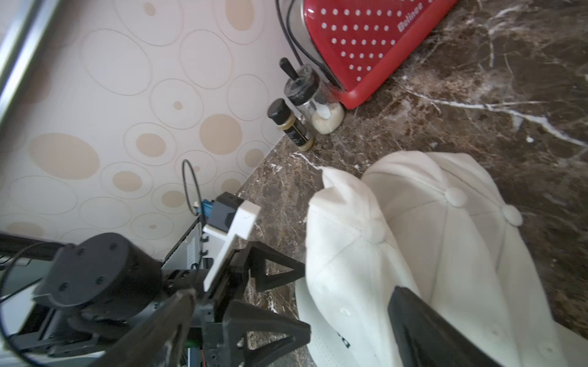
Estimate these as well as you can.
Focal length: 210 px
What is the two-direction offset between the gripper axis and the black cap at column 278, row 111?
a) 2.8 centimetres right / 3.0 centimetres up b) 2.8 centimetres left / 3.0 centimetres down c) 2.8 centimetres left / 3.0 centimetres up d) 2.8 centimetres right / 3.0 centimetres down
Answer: c
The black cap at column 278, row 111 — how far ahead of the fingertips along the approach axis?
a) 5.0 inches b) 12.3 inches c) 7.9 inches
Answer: b
